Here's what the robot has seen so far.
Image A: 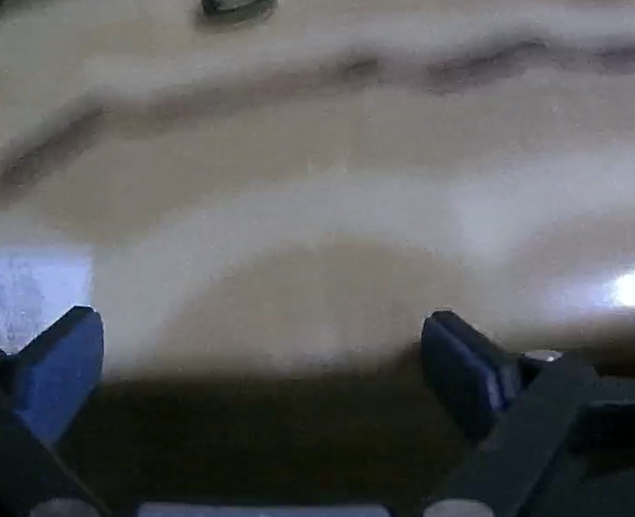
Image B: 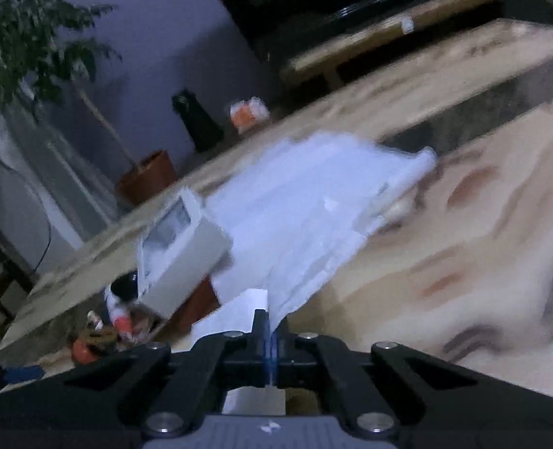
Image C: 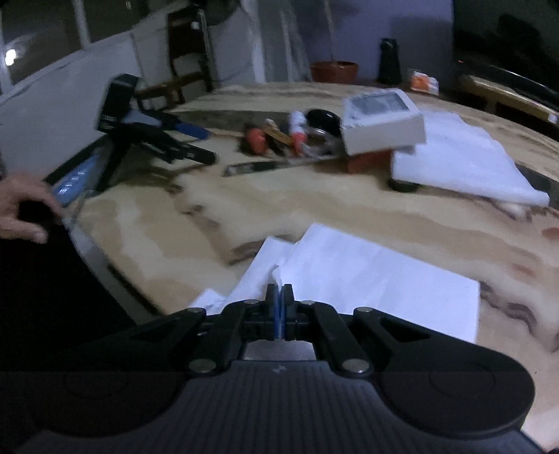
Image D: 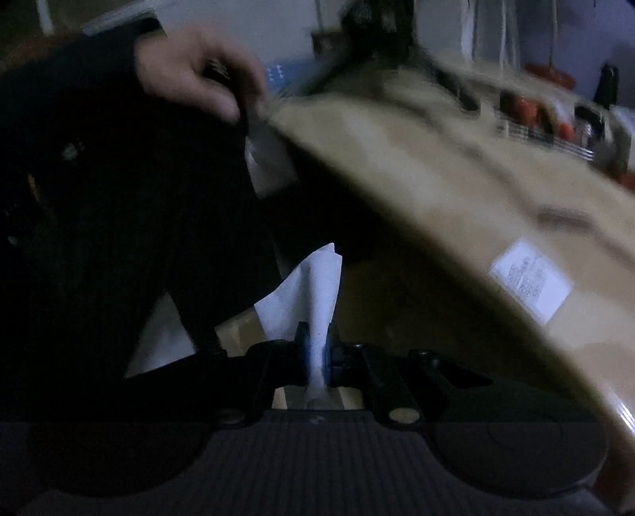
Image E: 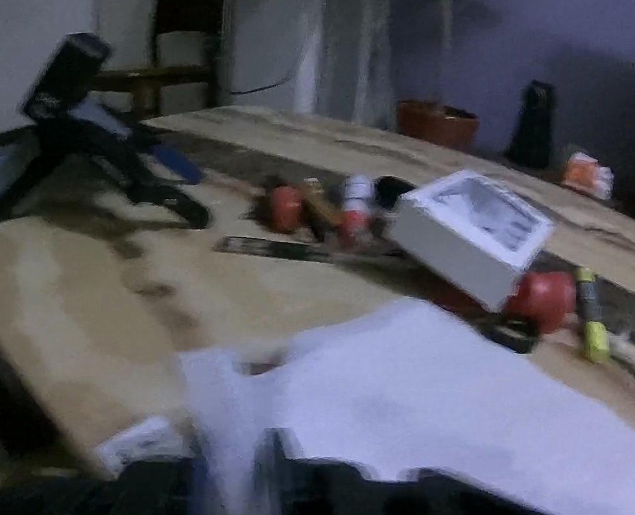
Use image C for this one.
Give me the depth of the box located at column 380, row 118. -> 239 mm.
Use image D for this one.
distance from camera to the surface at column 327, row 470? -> 41 mm.
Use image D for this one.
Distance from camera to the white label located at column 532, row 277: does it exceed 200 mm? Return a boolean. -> False
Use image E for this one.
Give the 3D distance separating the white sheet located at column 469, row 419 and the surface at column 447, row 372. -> 35 mm.
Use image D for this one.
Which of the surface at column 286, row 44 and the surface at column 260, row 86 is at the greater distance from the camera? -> The surface at column 286, row 44.
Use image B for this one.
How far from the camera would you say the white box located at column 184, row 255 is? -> 271 mm.
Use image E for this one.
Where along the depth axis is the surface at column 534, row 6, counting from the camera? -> 1320 mm.
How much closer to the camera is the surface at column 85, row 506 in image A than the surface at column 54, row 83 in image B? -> 1129 mm.
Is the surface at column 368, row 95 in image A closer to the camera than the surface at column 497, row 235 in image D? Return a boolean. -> False
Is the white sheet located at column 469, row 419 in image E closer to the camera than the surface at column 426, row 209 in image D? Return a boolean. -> False
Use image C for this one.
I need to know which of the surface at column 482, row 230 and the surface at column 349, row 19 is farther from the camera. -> The surface at column 349, row 19.
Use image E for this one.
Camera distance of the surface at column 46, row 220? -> 383 mm.
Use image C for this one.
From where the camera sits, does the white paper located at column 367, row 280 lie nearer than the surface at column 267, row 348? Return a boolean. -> False
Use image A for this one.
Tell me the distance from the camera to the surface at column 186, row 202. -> 209 mm.
